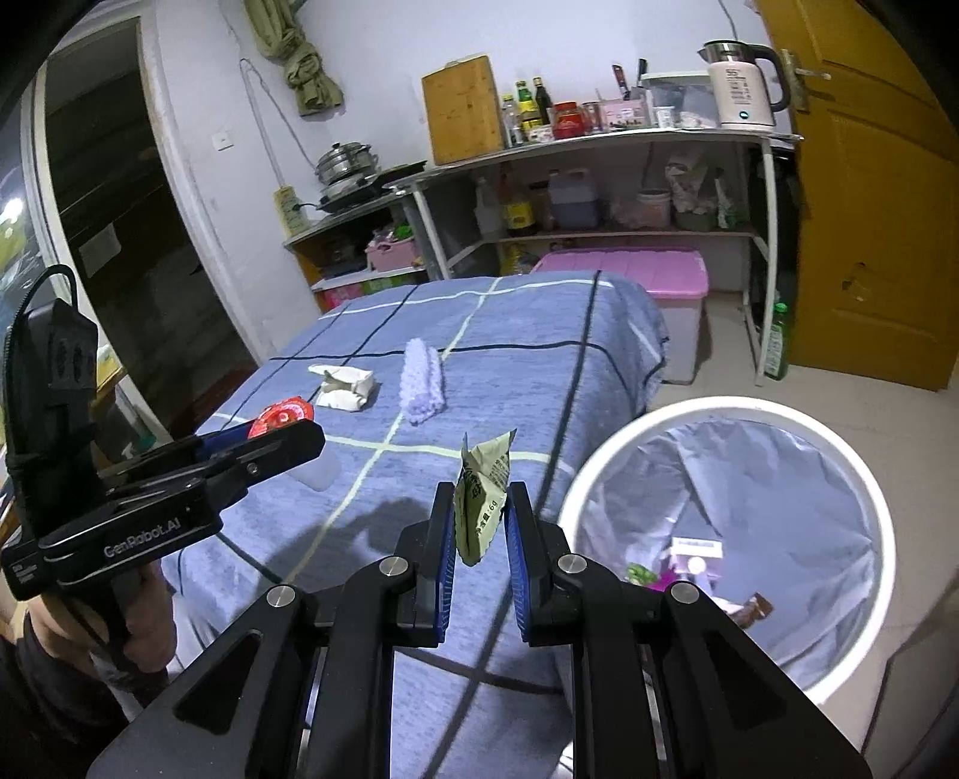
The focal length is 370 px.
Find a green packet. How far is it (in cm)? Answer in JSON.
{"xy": [483, 498], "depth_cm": 11.5}
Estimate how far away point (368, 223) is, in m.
1.302
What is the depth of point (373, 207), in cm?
106.7
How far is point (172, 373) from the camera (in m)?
2.386
